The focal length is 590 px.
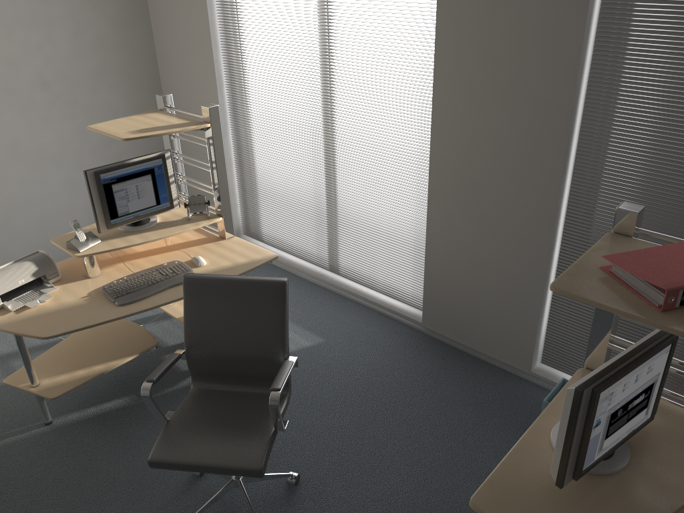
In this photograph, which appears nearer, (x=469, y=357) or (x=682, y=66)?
(x=682, y=66)

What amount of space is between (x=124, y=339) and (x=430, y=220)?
2004 mm

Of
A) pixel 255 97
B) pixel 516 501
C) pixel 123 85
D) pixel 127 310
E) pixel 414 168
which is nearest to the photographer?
pixel 516 501

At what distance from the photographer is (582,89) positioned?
2.85 metres

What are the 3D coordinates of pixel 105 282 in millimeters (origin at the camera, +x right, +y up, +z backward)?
(-1320, -143, -3302)

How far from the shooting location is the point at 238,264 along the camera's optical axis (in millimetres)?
3447

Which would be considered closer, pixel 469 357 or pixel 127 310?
pixel 127 310

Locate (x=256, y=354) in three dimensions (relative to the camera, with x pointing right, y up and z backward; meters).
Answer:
(-0.39, -0.45, -2.71)

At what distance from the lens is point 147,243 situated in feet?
12.2

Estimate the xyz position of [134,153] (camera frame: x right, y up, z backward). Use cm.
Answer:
(-180, 89, -514)

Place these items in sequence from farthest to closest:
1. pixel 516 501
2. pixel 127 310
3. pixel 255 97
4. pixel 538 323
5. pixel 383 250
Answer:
pixel 255 97, pixel 383 250, pixel 538 323, pixel 127 310, pixel 516 501

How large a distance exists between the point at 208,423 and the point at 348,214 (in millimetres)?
2057

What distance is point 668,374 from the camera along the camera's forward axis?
3068mm

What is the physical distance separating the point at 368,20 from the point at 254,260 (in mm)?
1636

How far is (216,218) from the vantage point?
3.65 m

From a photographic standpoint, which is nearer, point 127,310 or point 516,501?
point 516,501

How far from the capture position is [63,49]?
445 cm

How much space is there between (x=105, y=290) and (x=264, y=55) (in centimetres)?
206

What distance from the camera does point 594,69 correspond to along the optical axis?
276 centimetres

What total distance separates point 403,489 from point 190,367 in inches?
47.0

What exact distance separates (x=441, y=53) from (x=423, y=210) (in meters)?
0.99

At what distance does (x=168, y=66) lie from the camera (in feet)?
16.3

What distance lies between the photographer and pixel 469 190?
3.40 metres
